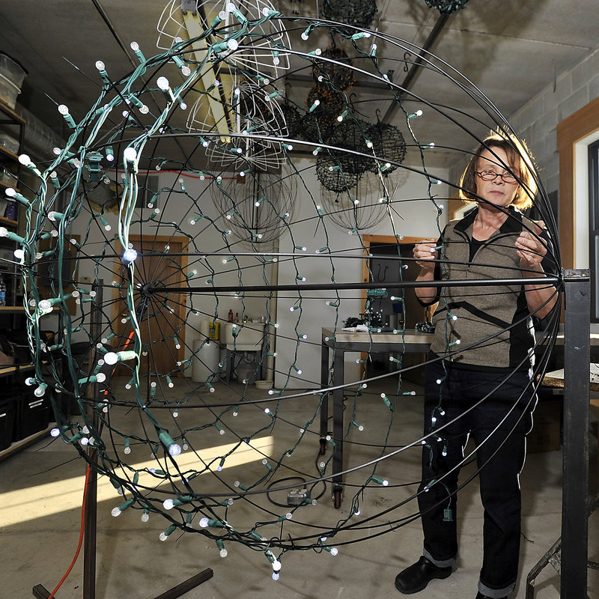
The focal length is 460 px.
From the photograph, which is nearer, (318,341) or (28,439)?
(28,439)

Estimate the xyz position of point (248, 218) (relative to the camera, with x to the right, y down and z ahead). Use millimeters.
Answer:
(-588, -931, 5289)

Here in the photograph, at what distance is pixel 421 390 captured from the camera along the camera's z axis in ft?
17.6

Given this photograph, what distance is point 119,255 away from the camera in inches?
21.0

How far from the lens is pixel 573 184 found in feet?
10.4

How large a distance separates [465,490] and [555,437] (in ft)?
3.60

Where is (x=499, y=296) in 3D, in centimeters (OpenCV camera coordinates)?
(55, -1, 126)

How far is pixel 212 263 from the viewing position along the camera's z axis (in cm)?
586

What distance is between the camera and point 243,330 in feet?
18.4

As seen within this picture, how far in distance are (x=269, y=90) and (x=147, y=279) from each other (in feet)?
7.54

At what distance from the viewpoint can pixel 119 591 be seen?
1417mm

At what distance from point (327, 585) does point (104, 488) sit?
1.32 metres

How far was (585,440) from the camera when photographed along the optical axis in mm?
609

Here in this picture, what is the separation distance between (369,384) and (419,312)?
1349 mm

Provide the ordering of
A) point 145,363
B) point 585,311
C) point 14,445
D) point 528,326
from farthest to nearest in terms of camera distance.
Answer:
point 145,363 > point 14,445 > point 528,326 > point 585,311

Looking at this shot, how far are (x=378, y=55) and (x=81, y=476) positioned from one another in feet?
11.1

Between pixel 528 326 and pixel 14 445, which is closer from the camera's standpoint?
pixel 528 326

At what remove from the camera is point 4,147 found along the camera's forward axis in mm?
2832

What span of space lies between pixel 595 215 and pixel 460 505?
87.6 inches

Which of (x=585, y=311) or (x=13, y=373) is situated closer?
(x=585, y=311)

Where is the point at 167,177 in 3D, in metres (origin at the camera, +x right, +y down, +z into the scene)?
(-1.71, -1.57, 5.97)

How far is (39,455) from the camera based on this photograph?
275cm

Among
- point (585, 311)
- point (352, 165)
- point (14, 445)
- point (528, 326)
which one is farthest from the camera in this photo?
point (352, 165)
